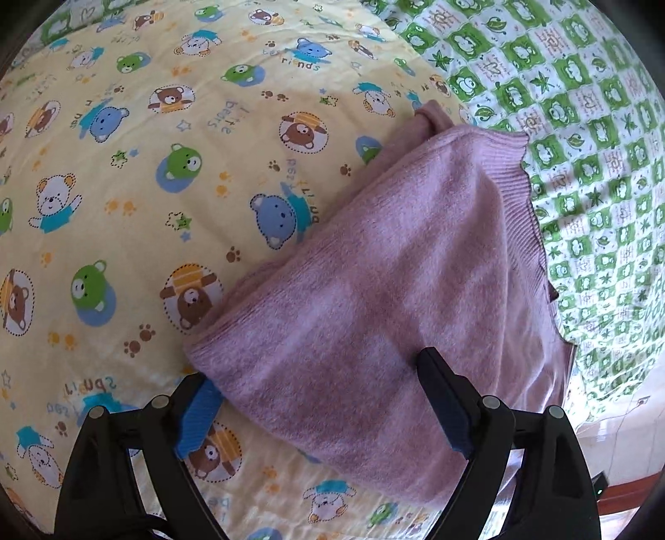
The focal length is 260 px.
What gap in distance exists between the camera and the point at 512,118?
0.708 feet

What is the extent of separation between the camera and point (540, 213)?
0.270m

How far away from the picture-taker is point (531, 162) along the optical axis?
234 mm
